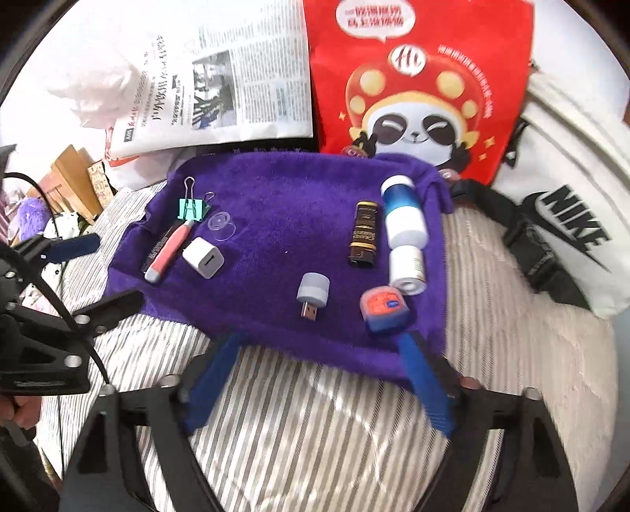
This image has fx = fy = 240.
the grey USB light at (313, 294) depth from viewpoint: 0.18 meters
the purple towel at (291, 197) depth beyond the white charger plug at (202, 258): 0.07 meters
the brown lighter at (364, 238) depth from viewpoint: 0.22 meters
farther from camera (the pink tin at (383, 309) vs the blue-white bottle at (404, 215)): the blue-white bottle
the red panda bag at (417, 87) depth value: 0.18 meters
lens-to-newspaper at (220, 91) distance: 0.22 meters
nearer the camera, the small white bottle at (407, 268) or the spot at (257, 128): the small white bottle at (407, 268)
